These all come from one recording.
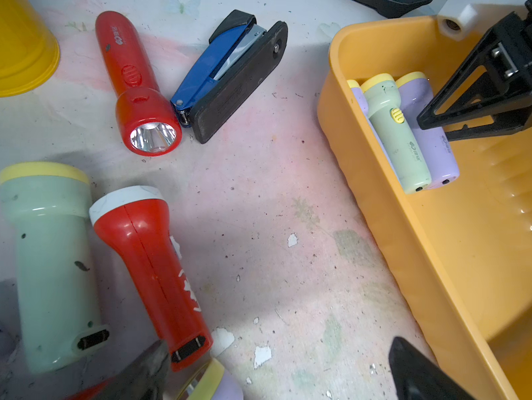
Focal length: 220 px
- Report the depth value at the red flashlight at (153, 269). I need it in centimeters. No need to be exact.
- Roughly 15 cm
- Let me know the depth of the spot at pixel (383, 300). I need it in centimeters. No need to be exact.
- Roughly 21 cm
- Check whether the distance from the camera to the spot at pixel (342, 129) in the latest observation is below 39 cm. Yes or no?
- Yes
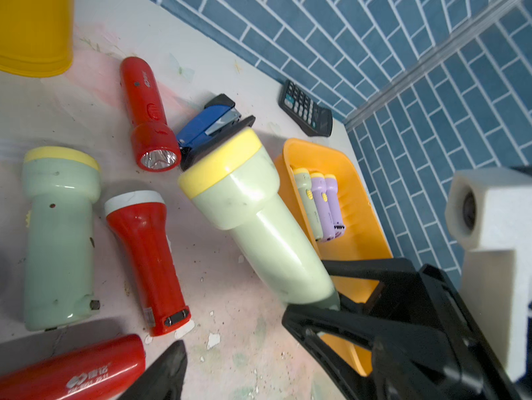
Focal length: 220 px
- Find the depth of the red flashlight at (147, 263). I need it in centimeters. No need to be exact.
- Roughly 20 cm
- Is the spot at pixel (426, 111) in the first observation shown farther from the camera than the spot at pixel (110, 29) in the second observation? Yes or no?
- No
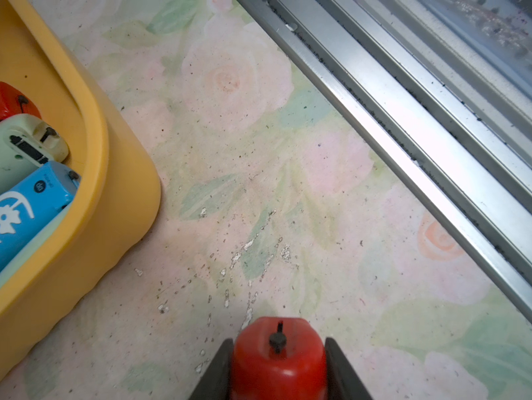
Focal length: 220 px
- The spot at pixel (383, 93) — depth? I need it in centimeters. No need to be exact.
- Roughly 16 cm
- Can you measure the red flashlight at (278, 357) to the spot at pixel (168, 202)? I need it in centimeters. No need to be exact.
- Roughly 13 cm
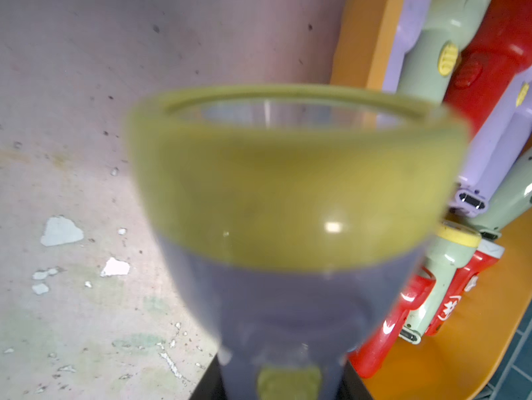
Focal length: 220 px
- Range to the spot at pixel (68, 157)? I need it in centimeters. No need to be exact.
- Roughly 14 cm
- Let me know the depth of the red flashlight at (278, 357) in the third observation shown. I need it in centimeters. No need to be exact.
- Roughly 7 cm
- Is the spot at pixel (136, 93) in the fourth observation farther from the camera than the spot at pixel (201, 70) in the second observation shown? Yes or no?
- No
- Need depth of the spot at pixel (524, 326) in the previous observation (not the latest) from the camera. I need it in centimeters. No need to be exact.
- Roughly 12 cm
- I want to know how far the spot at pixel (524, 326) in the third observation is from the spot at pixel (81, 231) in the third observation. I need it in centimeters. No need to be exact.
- Roughly 24 cm
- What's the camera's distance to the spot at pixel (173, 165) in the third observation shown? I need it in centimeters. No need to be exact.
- Roughly 17 cm
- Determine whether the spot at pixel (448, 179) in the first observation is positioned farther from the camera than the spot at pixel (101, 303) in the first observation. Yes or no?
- Yes
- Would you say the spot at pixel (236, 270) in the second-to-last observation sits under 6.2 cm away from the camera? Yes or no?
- No
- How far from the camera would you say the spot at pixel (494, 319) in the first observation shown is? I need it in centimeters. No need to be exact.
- Roughly 22 cm
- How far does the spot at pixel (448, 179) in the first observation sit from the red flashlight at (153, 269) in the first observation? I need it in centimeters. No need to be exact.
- Roughly 28 cm
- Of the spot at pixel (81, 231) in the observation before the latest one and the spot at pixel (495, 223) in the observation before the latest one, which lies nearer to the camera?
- The spot at pixel (81, 231) in the observation before the latest one
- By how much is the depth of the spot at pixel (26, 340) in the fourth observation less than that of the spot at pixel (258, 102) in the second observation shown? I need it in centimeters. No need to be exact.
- 33 cm
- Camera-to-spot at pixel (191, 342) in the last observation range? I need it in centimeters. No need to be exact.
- Roughly 19 cm
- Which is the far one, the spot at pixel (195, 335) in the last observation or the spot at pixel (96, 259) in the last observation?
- The spot at pixel (195, 335) in the last observation
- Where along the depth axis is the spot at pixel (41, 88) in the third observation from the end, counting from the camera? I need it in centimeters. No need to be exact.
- Roughly 24 cm
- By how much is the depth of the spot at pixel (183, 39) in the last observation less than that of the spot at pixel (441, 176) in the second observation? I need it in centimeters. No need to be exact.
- 47 cm
